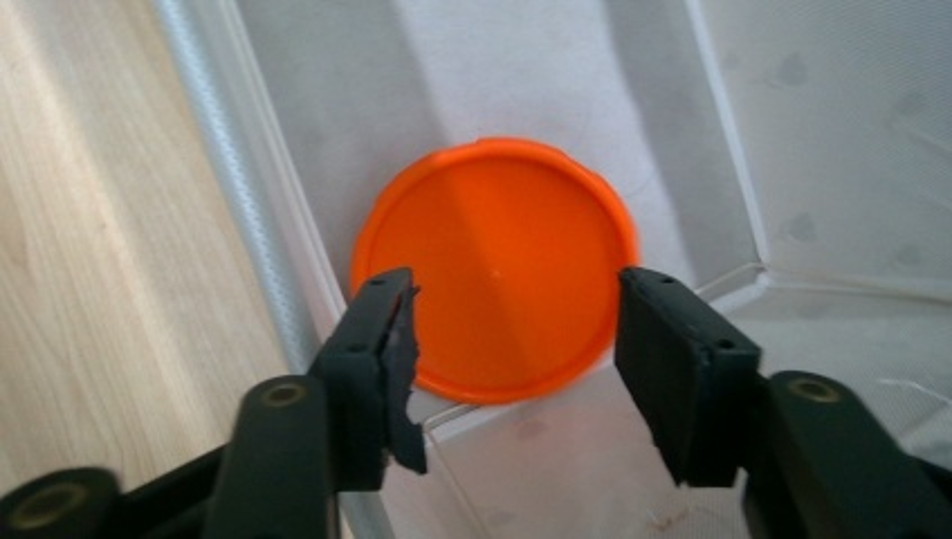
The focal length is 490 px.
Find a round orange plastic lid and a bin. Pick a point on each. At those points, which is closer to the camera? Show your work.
Round orange plastic lid: pixel (504, 221), depth: about 23.6 cm
Bin: pixel (755, 111), depth: about 30.2 cm
Compare the depths: 23.6 < 30.2
Answer: round orange plastic lid
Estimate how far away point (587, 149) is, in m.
0.301
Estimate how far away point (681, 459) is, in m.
0.077
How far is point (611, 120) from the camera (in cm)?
30.3
